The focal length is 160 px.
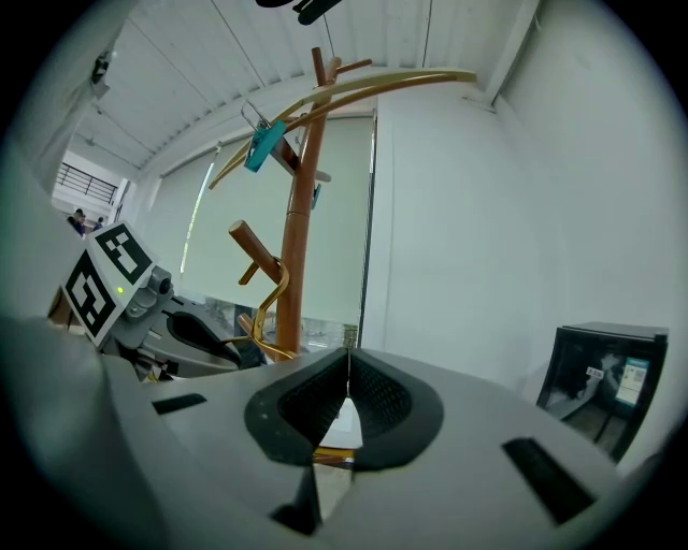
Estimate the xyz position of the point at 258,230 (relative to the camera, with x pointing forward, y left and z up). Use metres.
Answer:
(1.097, 0.657, 0.303)

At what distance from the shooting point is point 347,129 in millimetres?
1094

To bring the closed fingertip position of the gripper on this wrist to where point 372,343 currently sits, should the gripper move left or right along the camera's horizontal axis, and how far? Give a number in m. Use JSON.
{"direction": "right", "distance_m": 0.121}

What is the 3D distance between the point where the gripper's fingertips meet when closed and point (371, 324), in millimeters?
642

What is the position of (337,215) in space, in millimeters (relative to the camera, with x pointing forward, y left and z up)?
(1019, 68, 363)

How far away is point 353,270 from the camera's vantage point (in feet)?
3.165

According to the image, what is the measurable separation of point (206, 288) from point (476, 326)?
74.45 inches

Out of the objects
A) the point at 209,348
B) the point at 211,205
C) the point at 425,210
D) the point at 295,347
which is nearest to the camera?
the point at 209,348

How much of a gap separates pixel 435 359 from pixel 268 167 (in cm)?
176.4

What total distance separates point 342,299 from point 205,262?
4.113ft

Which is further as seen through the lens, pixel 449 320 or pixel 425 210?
pixel 425 210

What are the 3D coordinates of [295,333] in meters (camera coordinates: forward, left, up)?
(0.198, 0.068, -0.081)

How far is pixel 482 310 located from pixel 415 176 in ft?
2.510

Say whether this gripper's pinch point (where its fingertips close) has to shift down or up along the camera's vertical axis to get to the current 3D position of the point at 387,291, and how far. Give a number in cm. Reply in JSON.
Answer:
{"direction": "down", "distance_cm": 3.9}

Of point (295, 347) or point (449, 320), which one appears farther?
point (449, 320)

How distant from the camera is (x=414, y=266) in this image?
0.713 m

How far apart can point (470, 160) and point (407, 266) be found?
2.621 feet

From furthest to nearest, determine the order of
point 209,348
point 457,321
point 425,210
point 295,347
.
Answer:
point 425,210 → point 457,321 → point 295,347 → point 209,348

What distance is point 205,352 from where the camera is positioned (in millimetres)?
126

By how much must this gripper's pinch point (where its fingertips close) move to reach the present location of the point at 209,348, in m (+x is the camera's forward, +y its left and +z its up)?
(0.035, 0.151, -0.035)

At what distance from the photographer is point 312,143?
0.216 m

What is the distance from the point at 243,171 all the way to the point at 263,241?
0.801 m

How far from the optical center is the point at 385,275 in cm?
72.5

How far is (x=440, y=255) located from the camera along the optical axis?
70.2cm

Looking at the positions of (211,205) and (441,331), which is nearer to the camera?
(441,331)

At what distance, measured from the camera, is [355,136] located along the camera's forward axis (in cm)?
107.5

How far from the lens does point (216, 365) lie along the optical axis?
0.403ft
